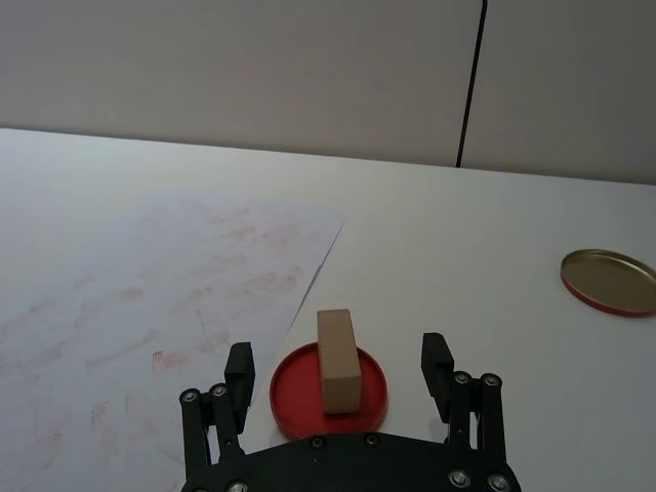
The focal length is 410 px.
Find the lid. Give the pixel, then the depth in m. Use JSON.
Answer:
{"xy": [608, 282], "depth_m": 0.283}

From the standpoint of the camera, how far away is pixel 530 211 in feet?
1.167

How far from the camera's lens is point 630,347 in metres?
0.245

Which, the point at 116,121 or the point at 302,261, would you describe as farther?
the point at 116,121

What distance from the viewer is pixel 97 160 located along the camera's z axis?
0.475 meters

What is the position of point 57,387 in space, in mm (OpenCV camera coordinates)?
(-160, 85, 239)

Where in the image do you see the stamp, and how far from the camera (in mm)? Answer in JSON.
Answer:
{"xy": [336, 359], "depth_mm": 199}

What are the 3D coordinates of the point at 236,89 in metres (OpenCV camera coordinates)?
(-0.099, -0.174, 0.446)

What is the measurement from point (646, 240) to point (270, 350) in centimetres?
30.5

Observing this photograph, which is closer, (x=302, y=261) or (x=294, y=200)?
(x=302, y=261)

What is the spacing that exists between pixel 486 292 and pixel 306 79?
10.99 inches

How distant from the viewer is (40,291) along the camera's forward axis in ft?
1.002

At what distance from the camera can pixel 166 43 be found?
0.434 metres

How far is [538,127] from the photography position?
1.266 feet

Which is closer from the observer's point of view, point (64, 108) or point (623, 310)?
point (623, 310)

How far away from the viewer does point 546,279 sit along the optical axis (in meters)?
0.293

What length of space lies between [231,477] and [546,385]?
0.649 ft

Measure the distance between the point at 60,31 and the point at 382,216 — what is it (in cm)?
42.9

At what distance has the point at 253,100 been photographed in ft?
1.473
